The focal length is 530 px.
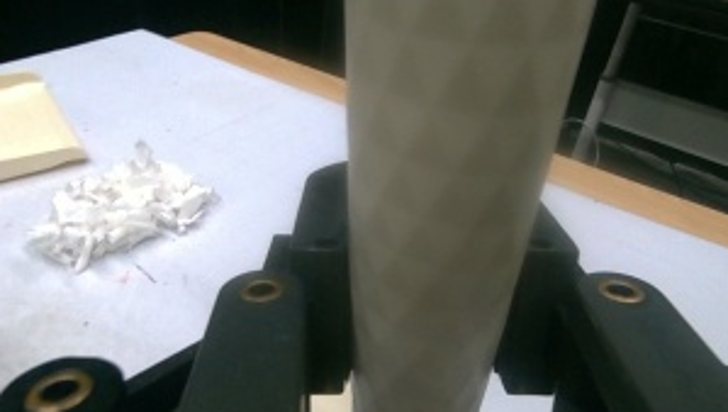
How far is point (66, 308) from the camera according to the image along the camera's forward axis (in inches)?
11.89

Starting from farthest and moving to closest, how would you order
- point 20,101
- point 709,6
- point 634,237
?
point 709,6 > point 20,101 > point 634,237

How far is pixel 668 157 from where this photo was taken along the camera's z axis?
1729mm

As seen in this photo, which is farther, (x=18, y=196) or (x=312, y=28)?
(x=312, y=28)

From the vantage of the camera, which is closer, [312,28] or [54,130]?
[54,130]

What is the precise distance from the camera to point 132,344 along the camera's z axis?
0.937 feet

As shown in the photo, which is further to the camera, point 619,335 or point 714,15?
point 714,15

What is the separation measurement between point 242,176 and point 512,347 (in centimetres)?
37.0

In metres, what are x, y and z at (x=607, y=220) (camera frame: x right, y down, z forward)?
(0.196, 0.012, 0.425)

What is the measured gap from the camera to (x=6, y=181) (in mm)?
393

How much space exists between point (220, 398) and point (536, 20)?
1.91 inches

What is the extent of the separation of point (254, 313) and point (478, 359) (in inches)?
1.30

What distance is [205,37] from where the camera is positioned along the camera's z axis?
0.74 metres

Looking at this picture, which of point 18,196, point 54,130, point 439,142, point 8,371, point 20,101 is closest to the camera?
point 439,142

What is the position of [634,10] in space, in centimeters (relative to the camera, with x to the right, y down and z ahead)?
(74.5, -53.8, 143.4)

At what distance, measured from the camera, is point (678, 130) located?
153.3 cm

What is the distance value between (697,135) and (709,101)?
0.10 metres

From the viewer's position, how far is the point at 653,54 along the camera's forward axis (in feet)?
4.86

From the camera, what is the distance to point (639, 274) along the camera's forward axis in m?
0.37

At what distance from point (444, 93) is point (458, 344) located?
38mm

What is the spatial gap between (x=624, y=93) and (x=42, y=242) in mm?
1615

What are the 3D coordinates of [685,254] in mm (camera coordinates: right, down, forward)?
(243, 37, 398)

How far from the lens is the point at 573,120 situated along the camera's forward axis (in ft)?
5.48
